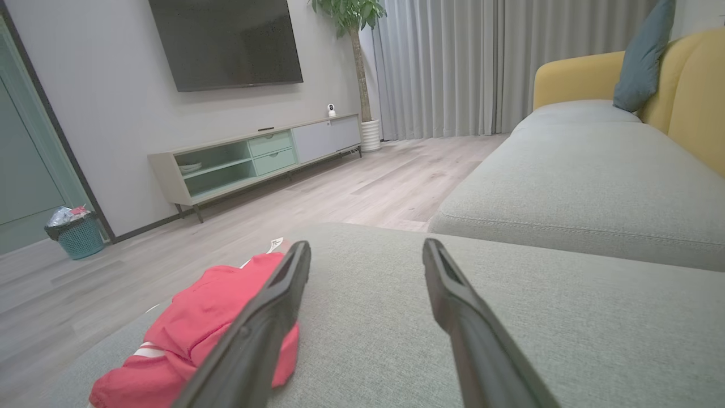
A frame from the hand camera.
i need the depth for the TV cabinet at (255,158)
2.21 meters

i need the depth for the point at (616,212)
0.46 meters

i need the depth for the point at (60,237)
1.55 meters

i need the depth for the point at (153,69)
1.84 meters

